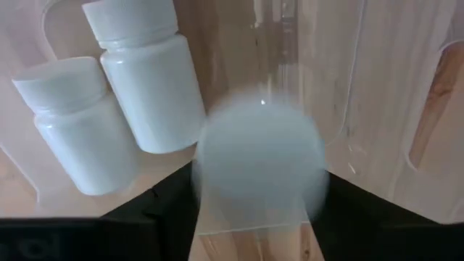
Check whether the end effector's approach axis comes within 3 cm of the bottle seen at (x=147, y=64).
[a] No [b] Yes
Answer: a
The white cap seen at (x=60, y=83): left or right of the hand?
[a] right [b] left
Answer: b
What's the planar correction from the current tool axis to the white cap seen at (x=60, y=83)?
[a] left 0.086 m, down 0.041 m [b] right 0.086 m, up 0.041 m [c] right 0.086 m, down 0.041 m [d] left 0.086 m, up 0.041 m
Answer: d
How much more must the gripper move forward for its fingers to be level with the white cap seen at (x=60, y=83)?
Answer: 0.007 m
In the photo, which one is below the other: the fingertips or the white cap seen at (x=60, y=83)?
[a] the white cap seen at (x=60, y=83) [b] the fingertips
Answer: b
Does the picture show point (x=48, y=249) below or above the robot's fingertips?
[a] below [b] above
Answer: a
